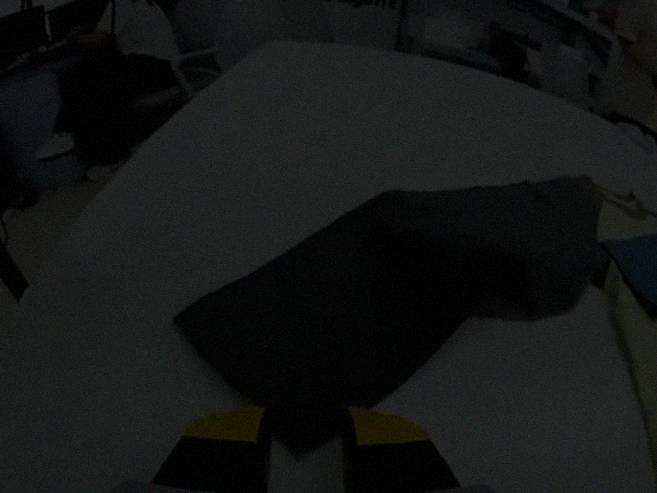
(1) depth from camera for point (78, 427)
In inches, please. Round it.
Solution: 4
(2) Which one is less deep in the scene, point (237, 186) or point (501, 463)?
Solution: point (501, 463)
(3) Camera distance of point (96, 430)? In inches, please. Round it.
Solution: 4
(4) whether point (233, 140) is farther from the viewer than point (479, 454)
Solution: yes
